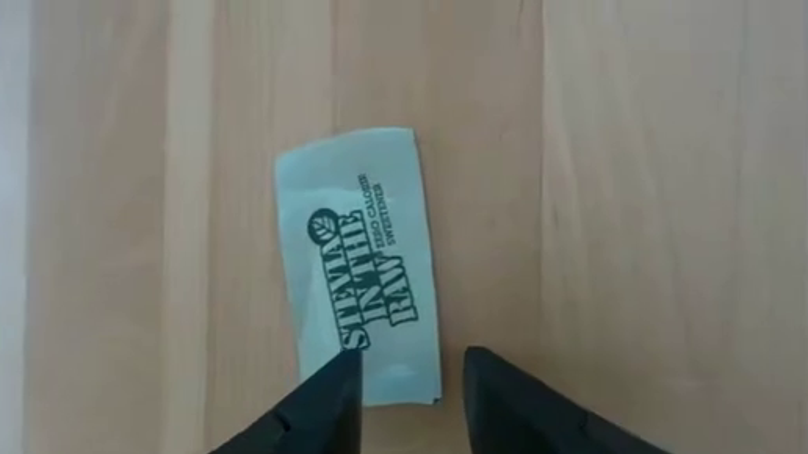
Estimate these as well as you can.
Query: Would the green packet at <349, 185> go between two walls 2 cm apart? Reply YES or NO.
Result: NO.
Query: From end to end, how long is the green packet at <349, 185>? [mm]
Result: close to 62 mm
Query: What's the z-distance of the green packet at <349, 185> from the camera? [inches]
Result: Roughly 4.6 in from the viewpoint.
